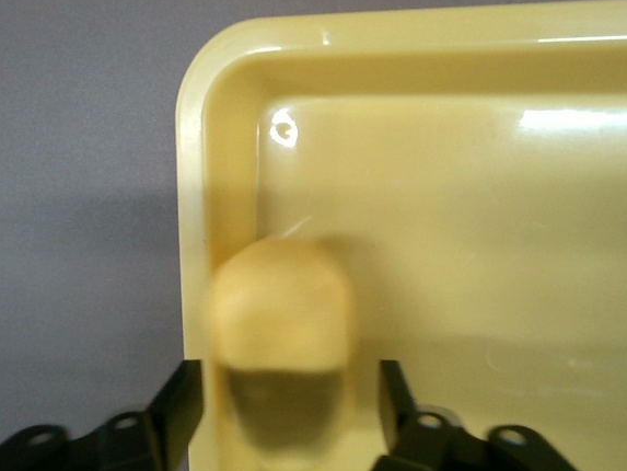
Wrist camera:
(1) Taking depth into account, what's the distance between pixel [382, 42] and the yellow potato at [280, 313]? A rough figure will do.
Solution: 0.11 metres
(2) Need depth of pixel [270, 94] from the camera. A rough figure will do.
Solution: 0.19 metres
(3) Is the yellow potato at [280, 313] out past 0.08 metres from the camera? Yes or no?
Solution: yes
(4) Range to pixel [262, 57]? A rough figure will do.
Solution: 0.17 metres
